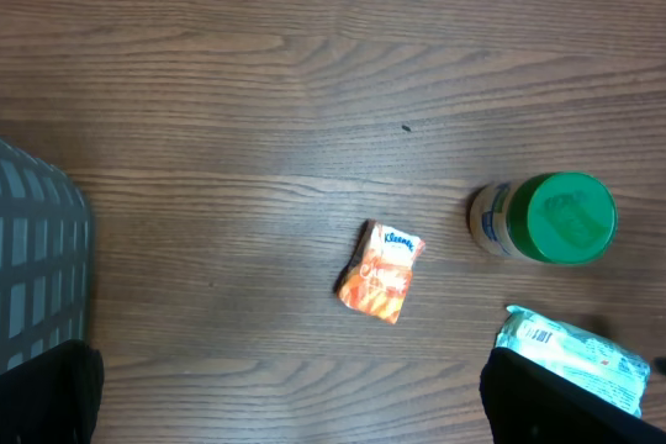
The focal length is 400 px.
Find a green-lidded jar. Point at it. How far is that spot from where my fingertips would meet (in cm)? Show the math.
Where the fingertips would meet: at (284, 365), depth ≈ 9.5 cm
Green-lidded jar: at (543, 220), depth ≈ 27.6 cm
Forward = object depth − fingertip depth = 27.6 − 9.5 = 18.1 cm
Right of the fingertips ≈ 17.7 cm
Down from the fingertips ≈ -3.6 cm
Distance = √(forward² + right² + down²) = √(18.1² + 17.7² + (-3.6)²) = 25.6 cm
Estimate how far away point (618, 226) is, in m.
0.366
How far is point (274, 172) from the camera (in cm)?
35.2
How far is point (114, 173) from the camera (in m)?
0.346
